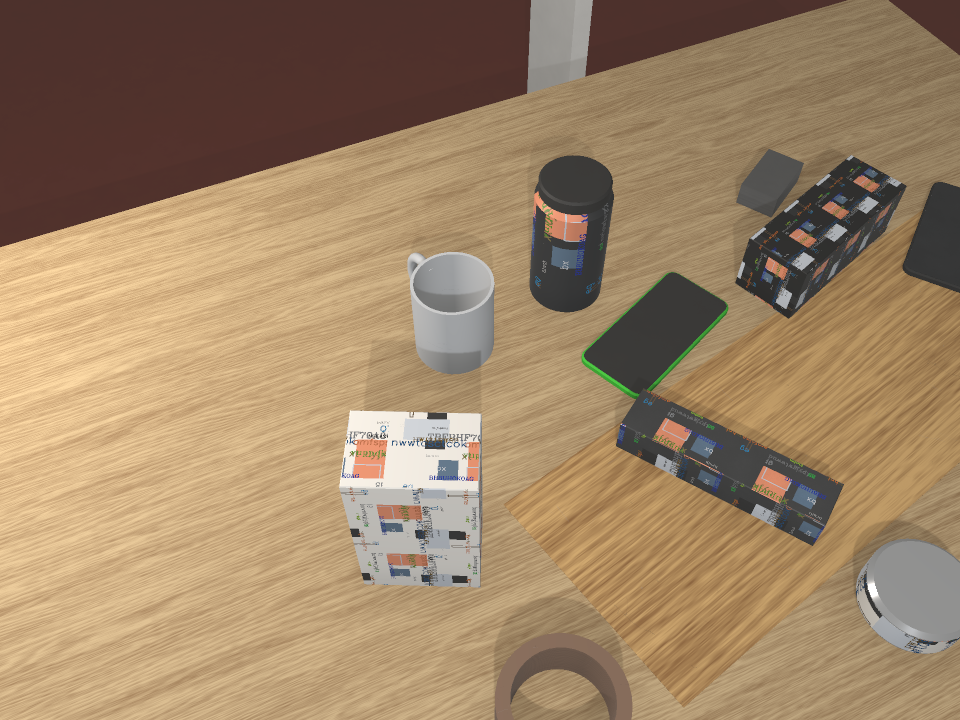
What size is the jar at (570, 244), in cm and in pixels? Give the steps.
Real size ≈ 15.7 cm
Endpoints: (567, 311), (576, 155)
Size in pixels = √((576 - 567)² + (311 - 155)²) = 156 px
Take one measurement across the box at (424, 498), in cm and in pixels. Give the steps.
Real size ≈ 9.7 cm
Endpoints: (342, 497), (481, 500)
Size in pixels = √((481 - 342)² + (500 - 497)²) = 139 px
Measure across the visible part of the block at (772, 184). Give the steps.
Real size ≈ 4.7 cm
Endpoints: (752, 170), (786, 194)
Size in pixels = √((786 - 752)² + (194 - 170)²) = 42 px
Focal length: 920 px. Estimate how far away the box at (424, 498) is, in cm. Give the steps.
Distance from the camera = focal length · real size / size in pixels = 920 · 9.7 / 139 = 64.2 cm
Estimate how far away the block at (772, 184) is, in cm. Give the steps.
Distance from the camera = focal length · real size / size in pixels = 920 · 4.7 / 42 = 103.0 cm
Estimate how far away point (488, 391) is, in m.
0.87
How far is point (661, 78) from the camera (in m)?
1.16
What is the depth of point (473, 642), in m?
0.73
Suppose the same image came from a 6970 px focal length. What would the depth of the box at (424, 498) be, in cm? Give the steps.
Distance from the camera = focal length · real size / size in pixels = 6970 · 9.7 / 139 = 486.4 cm
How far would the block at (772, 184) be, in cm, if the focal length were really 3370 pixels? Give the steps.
Distance from the camera = focal length · real size / size in pixels = 3370 · 4.7 / 42 = 377.1 cm
